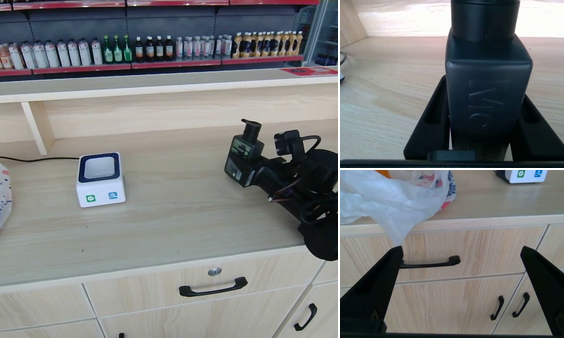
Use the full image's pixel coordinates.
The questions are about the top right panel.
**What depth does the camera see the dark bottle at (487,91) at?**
6.5 centimeters.

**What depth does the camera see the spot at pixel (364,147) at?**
16.8 centimeters.

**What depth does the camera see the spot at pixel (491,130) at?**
7.8 centimeters.

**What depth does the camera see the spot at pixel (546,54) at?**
26.5 centimeters.

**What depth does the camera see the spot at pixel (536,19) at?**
31.5 centimeters.

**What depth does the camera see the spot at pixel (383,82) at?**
27.3 centimeters.

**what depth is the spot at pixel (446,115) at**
8.4 centimeters.

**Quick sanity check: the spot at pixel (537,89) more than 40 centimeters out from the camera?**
No.

